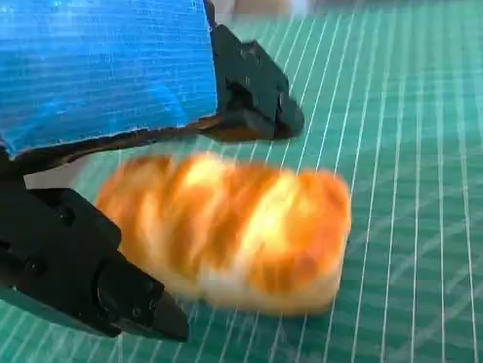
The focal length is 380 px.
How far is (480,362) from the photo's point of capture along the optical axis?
0.419 ft

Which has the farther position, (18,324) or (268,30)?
(268,30)

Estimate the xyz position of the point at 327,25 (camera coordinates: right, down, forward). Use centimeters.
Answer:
(6.7, -12.2, 30.8)

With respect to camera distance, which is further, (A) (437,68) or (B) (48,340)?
(A) (437,68)

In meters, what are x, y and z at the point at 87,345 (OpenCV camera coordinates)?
(-0.067, 0.072, 0.161)

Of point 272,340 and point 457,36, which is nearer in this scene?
point 272,340

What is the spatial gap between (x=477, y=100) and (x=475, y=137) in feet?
0.097

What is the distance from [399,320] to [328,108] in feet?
0.440

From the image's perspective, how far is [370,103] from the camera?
231mm

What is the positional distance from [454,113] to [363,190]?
0.070 metres

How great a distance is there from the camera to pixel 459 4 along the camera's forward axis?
11.06 inches

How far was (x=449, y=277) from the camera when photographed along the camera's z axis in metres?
0.149

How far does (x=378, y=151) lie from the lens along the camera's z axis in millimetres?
203

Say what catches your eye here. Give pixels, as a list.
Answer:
- oblong golden bread (228, 239)

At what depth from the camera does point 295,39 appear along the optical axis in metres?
0.305

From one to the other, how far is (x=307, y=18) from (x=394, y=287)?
249 mm

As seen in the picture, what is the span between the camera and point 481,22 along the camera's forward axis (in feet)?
0.846

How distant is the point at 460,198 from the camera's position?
0.564 ft
